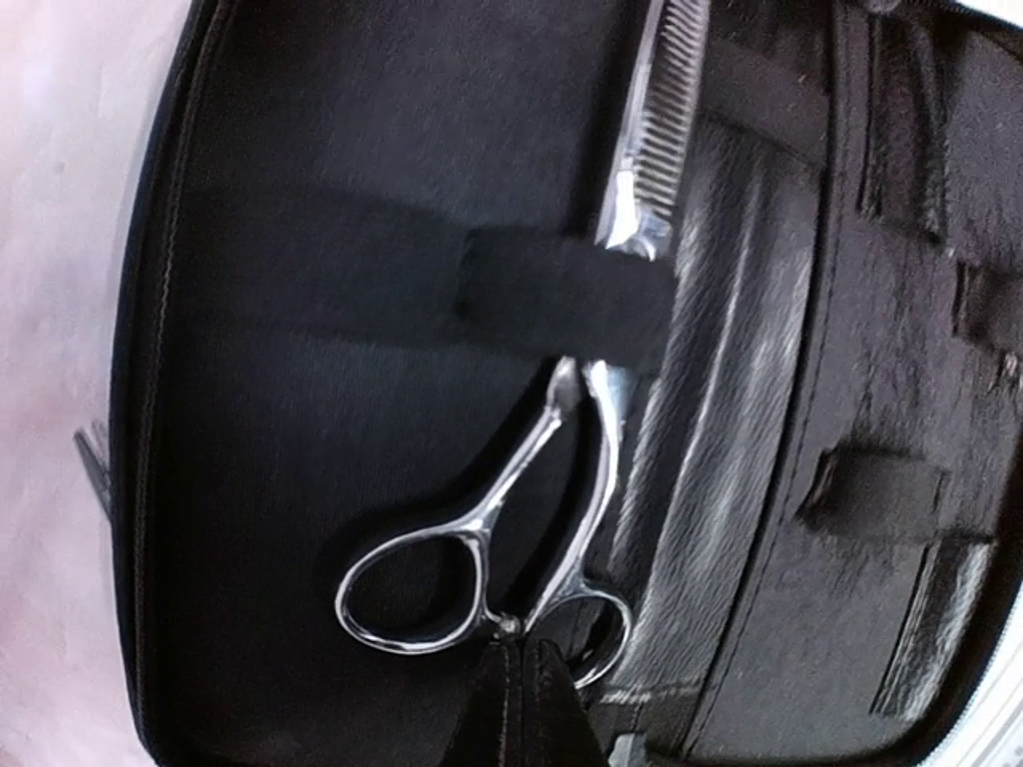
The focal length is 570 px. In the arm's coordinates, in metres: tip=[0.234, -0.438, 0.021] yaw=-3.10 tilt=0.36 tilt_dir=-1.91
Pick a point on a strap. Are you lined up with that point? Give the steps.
Strap: at (304, 259)
Going straight down, the gripper lands at: (516, 651)
Gap right in the image ≈ -0.032 m
Gap up in the image ≈ 0.071 m
Image right, in the arm's axes = (cos(yaw), sin(yaw)) = (cos(-3.10), sin(-3.10)) = (-0.999, -0.042)
Image up, in the arm's axes = (-sin(yaw), cos(yaw)) = (0.042, -0.999)
Move = gap right × image right + gap up × image up = -0.032 × (-0.999, -0.042) + 0.071 × (0.042, -0.999) = (0.035, -0.070) m
Goal = tip + move = (0.234, -0.438) + (0.035, -0.070) = (0.269, -0.508) m
Distance to move = √(0.035² + (-0.070)²) = 0.078 m
Lined up (within 0.02 m)? 0.078 ≥ 0.02, so no
